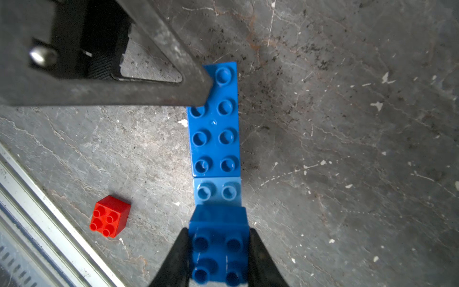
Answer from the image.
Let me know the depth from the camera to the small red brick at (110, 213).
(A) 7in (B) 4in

A

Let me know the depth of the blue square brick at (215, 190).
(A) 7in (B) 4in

B

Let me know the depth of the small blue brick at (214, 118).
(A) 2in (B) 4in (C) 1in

B

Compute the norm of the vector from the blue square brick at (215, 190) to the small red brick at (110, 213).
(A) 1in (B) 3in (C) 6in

C

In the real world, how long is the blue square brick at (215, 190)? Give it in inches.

1in

